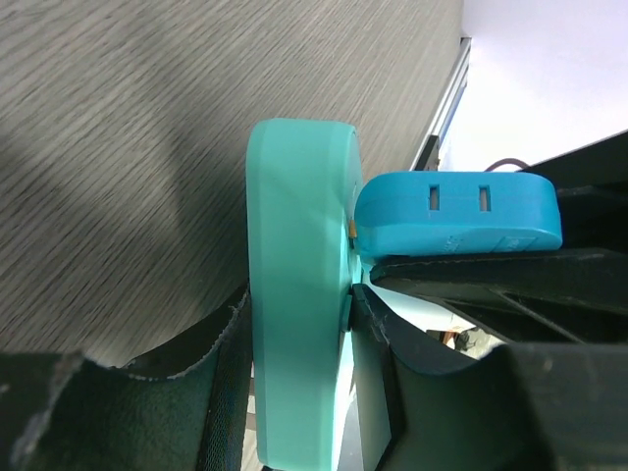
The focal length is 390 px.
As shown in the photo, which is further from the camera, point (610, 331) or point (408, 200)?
point (610, 331)

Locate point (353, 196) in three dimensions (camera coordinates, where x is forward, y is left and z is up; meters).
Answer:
(0.124, -0.012, 0.013)

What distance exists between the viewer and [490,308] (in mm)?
139

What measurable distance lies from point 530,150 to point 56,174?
724mm

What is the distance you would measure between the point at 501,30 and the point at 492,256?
0.55 meters

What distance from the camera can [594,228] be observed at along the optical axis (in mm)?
132

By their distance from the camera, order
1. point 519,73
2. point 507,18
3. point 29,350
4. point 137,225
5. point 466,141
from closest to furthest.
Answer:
point 29,350 → point 137,225 → point 507,18 → point 519,73 → point 466,141

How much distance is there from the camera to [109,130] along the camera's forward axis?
0.10 meters

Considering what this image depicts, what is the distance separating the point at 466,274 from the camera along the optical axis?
11.4cm

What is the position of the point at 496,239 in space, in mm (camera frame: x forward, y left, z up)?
(103, -49, -1)

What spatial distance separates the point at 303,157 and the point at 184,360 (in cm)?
6.3

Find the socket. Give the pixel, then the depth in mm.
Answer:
[299, 245], 115 mm

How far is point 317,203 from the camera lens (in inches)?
4.37

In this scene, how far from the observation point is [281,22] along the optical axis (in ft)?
0.52

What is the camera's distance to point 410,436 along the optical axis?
63 mm

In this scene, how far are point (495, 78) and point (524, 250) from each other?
58.4 cm

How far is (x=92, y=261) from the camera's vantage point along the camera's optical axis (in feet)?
0.35
